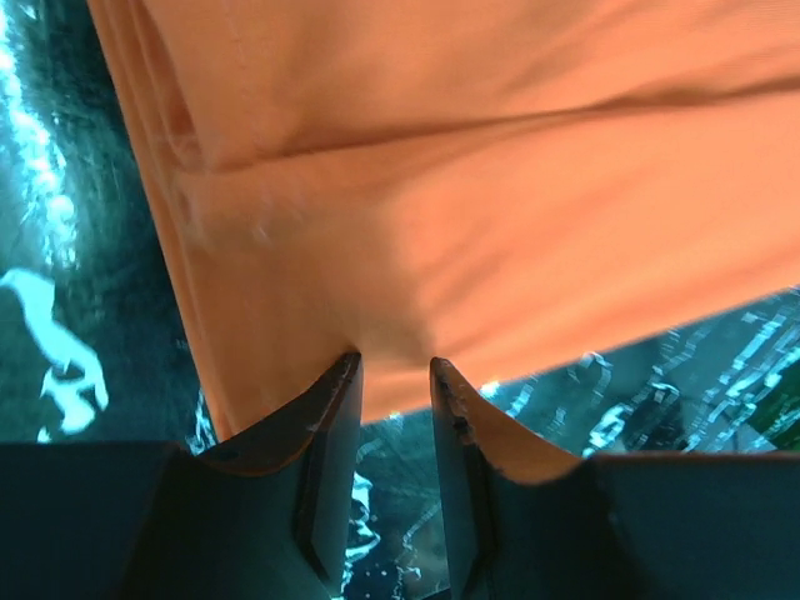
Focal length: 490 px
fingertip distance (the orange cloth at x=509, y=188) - 6.2 centimetres
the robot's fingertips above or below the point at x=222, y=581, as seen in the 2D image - above
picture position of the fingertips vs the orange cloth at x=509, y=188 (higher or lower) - lower
